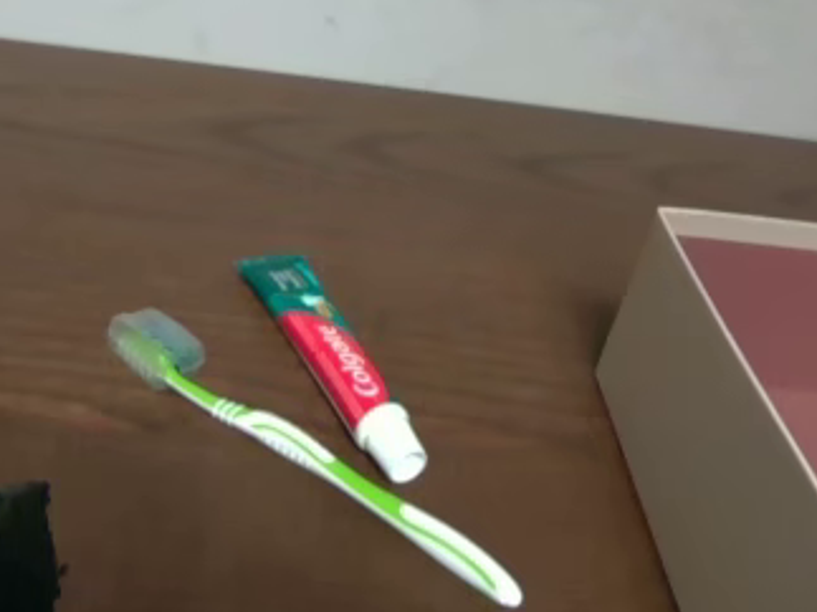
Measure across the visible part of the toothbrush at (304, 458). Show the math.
Actual size ≈ 18.8 cm
Edge pixels: (114, 317), (500, 603)
Size in the image = √((500 - 114)² + (603 - 317)²) = 480 px
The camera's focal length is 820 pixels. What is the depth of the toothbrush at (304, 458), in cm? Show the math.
Depth = focal length · actual size / size in the image = 820 · 18.8 / 480 = 32.1 cm
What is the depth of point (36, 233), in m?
0.393
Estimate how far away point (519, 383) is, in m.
0.365
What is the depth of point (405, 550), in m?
0.282
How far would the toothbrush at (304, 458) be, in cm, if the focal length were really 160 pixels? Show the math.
Depth = focal length · actual size / size in the image = 160 · 18.8 / 480 = 6.3 cm
